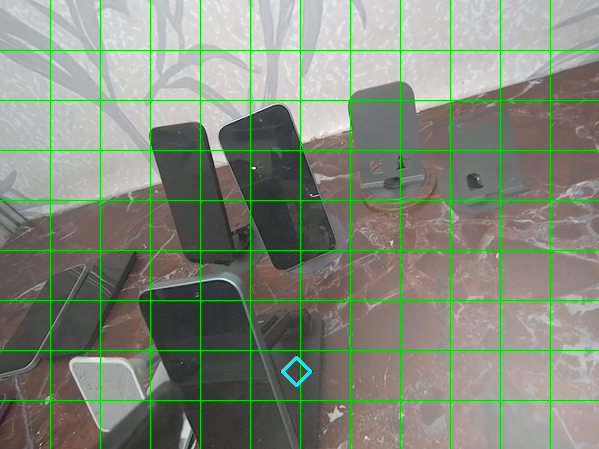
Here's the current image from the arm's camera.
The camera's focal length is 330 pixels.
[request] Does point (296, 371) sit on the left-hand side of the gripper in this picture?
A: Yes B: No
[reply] A
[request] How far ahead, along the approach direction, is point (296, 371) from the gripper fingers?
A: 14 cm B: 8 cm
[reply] A
